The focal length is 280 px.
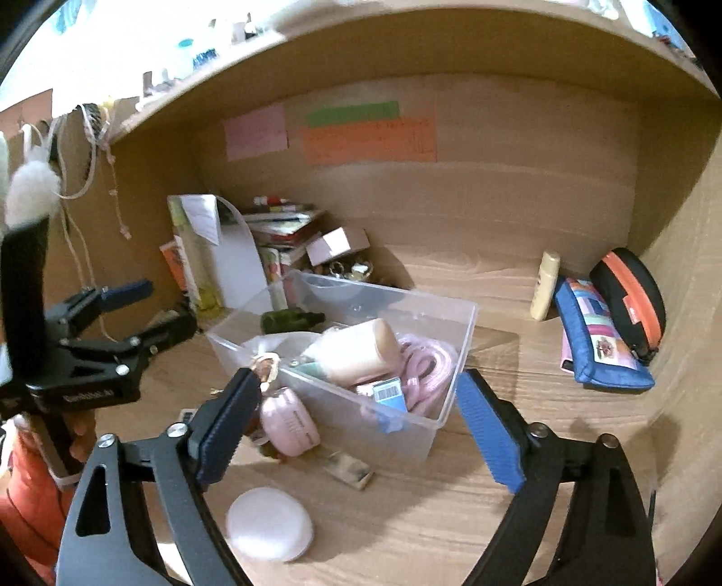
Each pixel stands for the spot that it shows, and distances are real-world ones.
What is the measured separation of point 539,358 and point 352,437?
248mm

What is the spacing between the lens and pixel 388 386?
245 millimetres

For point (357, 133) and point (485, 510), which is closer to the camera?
point (485, 510)

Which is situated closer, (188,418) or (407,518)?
(407,518)

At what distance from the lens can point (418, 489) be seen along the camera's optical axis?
0.191 m

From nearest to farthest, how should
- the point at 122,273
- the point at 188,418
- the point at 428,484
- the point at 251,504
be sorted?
the point at 251,504 < the point at 428,484 < the point at 188,418 < the point at 122,273

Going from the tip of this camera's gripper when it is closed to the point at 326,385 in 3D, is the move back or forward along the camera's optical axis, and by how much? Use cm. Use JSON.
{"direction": "forward", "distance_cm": 8.4}

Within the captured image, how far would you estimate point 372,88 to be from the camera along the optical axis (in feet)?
1.023

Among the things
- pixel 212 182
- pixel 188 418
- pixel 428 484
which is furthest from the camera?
pixel 212 182

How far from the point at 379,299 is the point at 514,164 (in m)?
0.264

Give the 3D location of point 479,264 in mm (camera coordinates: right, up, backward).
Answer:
(189, 54, -397)

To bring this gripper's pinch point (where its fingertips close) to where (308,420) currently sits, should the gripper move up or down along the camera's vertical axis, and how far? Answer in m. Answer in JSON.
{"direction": "down", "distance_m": 0.063}

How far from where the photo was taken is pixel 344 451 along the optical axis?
0.232 metres

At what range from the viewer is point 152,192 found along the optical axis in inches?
15.18

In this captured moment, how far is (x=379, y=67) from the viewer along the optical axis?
0.260m

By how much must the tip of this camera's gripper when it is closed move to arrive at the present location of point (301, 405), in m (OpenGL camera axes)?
(-0.047, -0.051, -0.088)

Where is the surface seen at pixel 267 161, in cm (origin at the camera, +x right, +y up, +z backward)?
(-15.8, 24.5, -43.4)

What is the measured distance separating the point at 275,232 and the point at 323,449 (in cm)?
28.0

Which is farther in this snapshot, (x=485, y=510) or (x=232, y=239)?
(x=232, y=239)

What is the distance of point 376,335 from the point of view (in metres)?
0.248

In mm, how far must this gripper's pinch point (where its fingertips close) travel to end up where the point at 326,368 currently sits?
140

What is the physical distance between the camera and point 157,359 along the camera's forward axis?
361 millimetres

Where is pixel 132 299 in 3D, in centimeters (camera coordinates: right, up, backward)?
(-20.2, 0.0, -19.2)

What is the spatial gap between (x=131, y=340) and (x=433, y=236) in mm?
394

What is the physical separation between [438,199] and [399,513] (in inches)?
15.09

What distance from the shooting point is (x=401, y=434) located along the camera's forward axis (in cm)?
20.4

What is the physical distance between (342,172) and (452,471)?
1.370 feet
